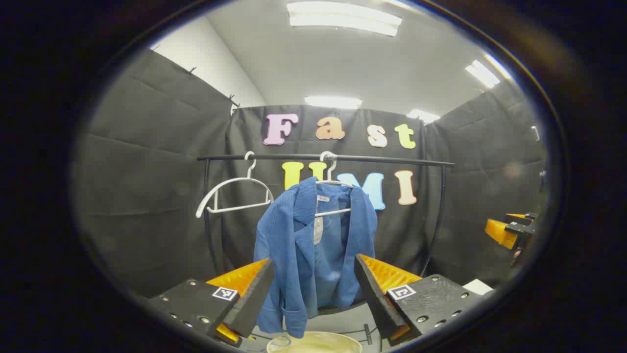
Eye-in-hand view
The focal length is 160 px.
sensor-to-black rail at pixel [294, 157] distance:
566 millimetres
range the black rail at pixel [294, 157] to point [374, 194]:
825 millimetres
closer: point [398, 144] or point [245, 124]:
Point [398, 144]
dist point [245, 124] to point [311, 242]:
1452 millimetres
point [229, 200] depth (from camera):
1192 millimetres
